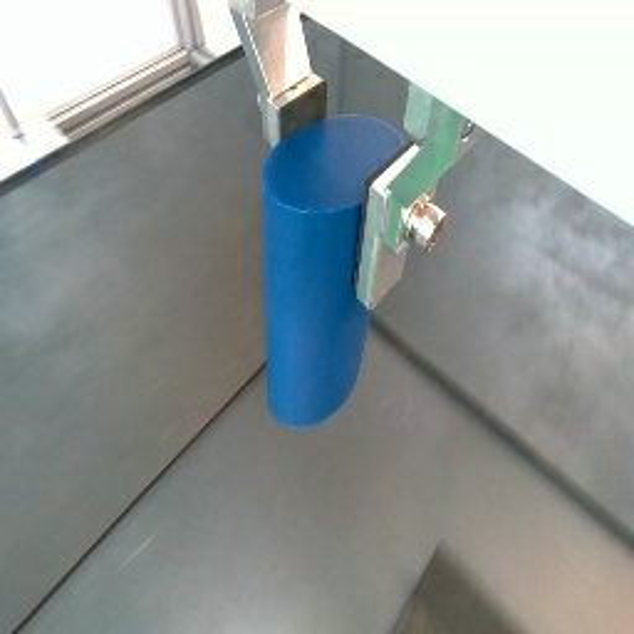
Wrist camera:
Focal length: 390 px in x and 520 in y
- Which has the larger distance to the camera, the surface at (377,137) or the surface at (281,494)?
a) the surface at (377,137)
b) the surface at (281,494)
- b)
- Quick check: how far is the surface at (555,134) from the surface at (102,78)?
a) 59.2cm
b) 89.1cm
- b)
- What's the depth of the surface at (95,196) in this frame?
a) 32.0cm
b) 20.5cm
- a)
